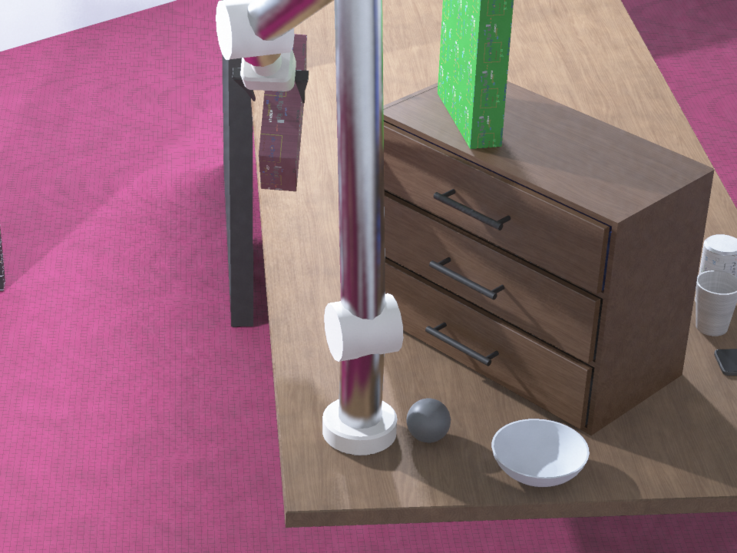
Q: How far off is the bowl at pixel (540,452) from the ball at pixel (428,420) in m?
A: 0.18 metres
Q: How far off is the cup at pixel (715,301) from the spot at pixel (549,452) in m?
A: 0.45 metres
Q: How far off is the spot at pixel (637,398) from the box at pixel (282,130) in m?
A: 0.70 metres
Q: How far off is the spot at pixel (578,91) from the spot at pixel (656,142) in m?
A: 0.27 metres
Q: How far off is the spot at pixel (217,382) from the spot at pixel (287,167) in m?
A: 1.15 metres
